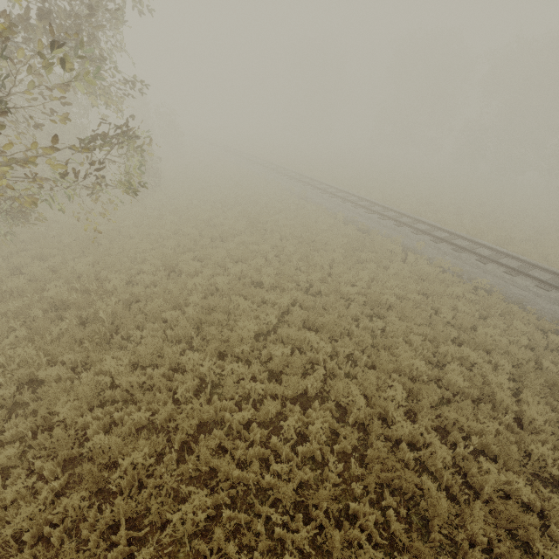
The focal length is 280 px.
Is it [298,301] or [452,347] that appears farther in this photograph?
[298,301]

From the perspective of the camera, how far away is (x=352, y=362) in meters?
7.50

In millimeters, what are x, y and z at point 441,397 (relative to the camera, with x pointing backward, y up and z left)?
(-7242, -3067, -4198)

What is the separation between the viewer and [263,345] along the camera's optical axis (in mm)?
8289

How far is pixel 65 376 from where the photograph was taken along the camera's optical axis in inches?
255

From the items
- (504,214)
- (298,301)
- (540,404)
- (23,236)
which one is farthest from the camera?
(504,214)

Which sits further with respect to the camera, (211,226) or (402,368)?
(211,226)

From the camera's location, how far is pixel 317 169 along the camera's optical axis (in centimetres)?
3222

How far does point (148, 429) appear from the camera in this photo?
5922mm

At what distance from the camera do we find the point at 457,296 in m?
11.6

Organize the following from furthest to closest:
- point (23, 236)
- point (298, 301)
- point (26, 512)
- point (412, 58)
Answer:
point (412, 58), point (23, 236), point (298, 301), point (26, 512)

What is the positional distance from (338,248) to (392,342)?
6386 millimetres

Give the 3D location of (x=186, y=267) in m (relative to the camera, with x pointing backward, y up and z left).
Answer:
(-11.02, 0.46, 3.67)

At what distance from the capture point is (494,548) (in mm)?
4676

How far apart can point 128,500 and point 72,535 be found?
105cm

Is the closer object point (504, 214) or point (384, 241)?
point (384, 241)

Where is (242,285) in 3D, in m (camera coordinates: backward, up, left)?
(-10.85, -0.22, 1.44)

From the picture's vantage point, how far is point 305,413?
6.54 m

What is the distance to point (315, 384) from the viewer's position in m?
6.98

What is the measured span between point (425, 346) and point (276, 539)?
20.8 ft
